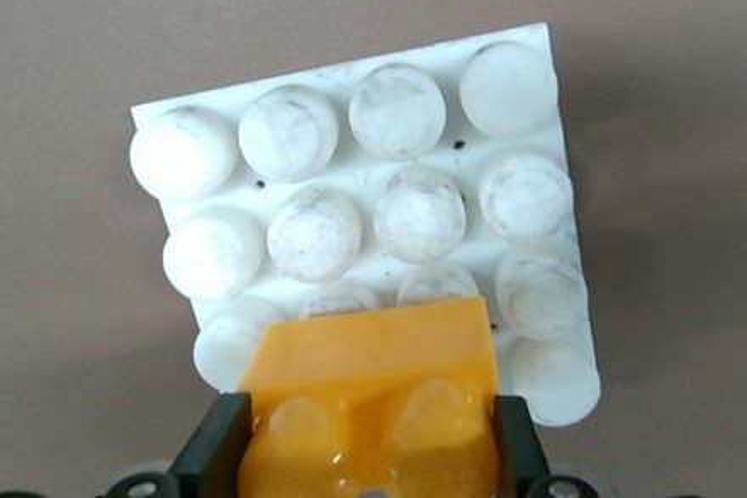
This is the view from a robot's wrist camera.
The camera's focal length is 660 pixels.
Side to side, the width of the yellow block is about 54 millimeters.
